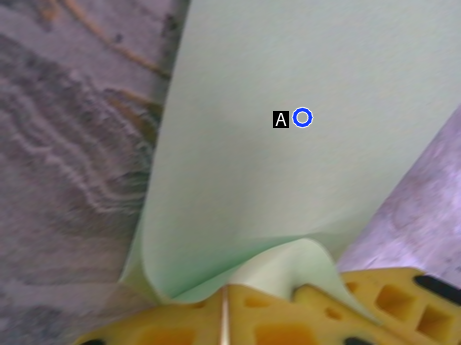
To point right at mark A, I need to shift 1.7 cm to the right and 5.0 cm up.
